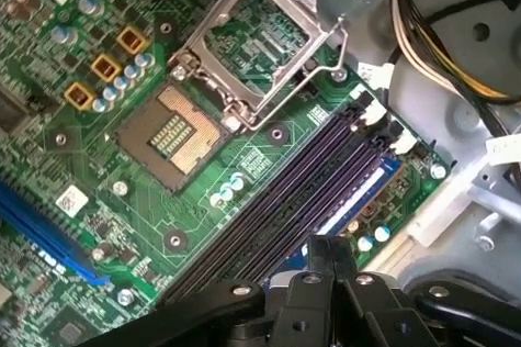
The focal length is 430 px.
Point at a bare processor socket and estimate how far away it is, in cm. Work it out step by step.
Pixel: (176, 132)
Edges: (140, 107), (202, 166)
Size in the image = sqrt((202 - 140)^2 + (166 - 107)^2) = 86 px
Real size: about 4.1 cm
Depth = focal length * real size / size in the image = 430 * 4.1 / 86 = 20.5 cm
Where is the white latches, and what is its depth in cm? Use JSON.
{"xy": [374, 118], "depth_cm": 20.3}
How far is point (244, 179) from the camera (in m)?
0.22
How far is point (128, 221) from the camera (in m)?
0.22
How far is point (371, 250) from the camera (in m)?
0.23
